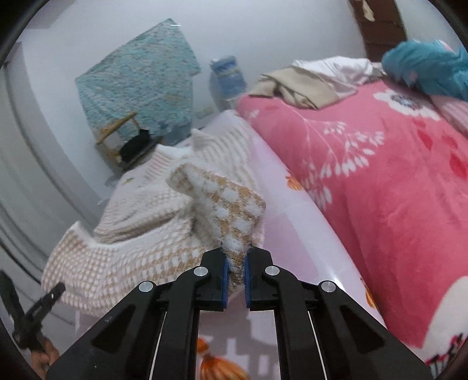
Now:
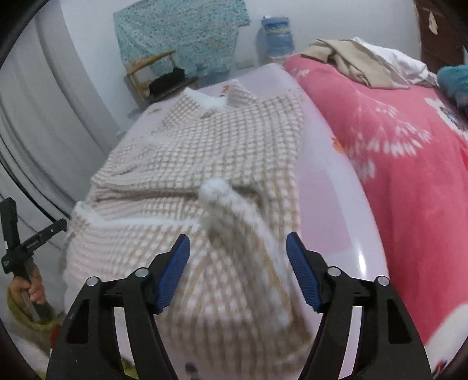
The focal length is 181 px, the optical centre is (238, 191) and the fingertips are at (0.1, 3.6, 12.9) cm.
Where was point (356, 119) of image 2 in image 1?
[306, 150]
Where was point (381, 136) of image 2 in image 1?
[331, 159]
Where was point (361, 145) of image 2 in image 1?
[314, 175]
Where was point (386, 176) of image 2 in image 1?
[342, 197]
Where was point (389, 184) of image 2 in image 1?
[347, 204]
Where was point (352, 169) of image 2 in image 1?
[311, 200]
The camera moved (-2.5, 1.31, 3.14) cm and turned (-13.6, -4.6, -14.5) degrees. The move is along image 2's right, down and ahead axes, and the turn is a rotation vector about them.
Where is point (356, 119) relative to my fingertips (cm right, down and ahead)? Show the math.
Match in image 1: (306, 150)
Lens distortion: too large to triangulate
Depth ≈ 21.1 cm
Right of the camera ≈ 17.6 cm
Down from the camera ≈ -10.8 cm
From the fingertips = (right, down, depth) − fingertips = (17.6, -10.8, 21.1) − (0.1, 3.6, 12.9) = (17.5, -14.4, 8.2) cm
Between the fingers? no
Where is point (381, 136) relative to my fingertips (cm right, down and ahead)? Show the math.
Match in image 1: (331, 159)
Lens distortion: too large to triangulate
Depth ≈ 17.2 cm
Right of the camera ≈ 18.9 cm
Down from the camera ≈ -7.3 cm
From the fingertips = (right, down, depth) − fingertips = (18.9, -7.3, 17.2) − (0.1, 3.6, 12.9) = (18.8, -10.9, 4.3) cm
Between the fingers? no
